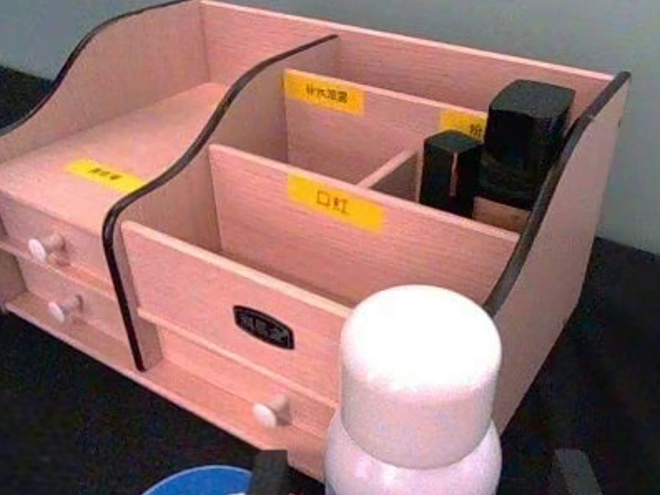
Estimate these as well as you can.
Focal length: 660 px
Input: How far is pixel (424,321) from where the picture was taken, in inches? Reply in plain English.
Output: In this image, the depth of pixel (424,321) is roughly 5.5 in.
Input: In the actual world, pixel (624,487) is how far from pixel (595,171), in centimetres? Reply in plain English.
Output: distance from pixel (624,487) to pixel (595,171) is roughly 14.3 cm
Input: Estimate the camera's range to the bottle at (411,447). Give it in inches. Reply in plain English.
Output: From the lens, the bottle at (411,447) is about 5.4 in away.
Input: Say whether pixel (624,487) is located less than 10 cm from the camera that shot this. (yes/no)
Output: no
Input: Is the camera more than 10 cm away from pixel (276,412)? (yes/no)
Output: yes
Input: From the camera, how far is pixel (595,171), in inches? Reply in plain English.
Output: From the viewpoint of this photo, pixel (595,171) is 11.8 in away.
